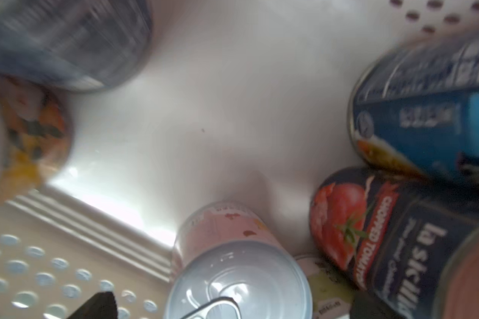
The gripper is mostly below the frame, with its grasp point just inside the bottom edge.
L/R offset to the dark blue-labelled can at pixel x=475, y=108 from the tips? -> right by 98 mm
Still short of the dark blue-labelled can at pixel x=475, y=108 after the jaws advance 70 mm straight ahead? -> no
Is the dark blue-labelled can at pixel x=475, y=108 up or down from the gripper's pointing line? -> up
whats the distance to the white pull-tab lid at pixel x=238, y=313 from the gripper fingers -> 31 mm
